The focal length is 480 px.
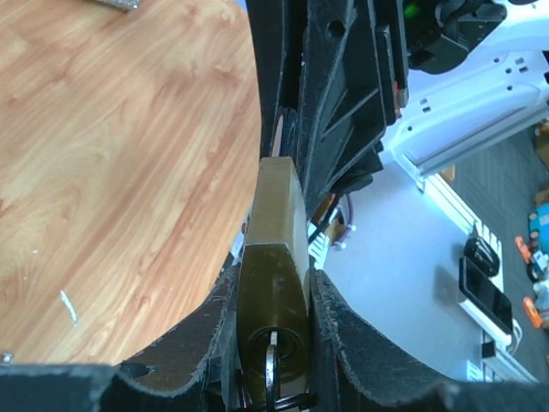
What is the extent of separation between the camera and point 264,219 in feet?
0.341

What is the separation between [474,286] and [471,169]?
9.152 feet

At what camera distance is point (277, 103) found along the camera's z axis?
0.211m

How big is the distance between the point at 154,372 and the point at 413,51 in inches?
12.30

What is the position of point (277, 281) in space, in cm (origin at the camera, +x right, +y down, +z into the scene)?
(0.1, 1.5, 9.7)

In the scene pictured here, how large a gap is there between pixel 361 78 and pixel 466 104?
322 mm

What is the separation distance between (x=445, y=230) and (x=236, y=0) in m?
0.556

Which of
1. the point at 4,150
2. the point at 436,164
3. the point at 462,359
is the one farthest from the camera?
the point at 436,164

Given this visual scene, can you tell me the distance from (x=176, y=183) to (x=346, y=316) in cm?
44.7

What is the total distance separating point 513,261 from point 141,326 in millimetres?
3359

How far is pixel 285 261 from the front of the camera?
9.7 cm

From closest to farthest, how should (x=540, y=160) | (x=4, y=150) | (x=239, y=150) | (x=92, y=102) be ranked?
1. (x=4, y=150)
2. (x=92, y=102)
3. (x=239, y=150)
4. (x=540, y=160)

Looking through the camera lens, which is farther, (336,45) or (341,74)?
(341,74)

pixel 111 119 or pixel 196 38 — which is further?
pixel 196 38

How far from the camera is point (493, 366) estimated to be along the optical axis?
805 mm

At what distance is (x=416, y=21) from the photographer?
0.318m

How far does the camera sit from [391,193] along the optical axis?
0.822 m

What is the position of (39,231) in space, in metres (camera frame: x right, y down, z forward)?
(-0.202, 0.022, 0.411)

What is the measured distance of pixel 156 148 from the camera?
0.532 m

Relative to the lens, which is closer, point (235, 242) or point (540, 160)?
point (235, 242)

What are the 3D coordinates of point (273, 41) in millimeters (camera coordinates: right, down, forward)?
(0, -74, 216)

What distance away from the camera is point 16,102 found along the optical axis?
0.446 meters

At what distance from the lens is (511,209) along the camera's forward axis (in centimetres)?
359.2
